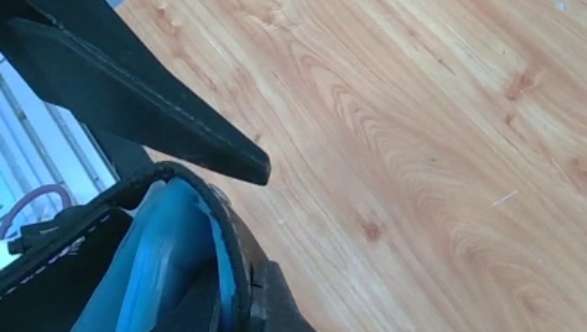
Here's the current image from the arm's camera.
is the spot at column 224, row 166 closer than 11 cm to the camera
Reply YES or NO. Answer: NO
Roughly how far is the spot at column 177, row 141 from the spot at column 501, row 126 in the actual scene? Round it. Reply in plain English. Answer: That's roughly 39 cm.
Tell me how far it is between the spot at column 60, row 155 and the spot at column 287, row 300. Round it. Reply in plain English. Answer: Just about 52 cm.
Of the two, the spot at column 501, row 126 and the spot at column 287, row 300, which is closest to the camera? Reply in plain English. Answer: The spot at column 287, row 300, I think.
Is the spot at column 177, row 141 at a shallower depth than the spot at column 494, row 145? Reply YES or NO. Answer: YES
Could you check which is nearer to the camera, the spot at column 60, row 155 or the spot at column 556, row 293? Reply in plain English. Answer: Going with the spot at column 556, row 293.
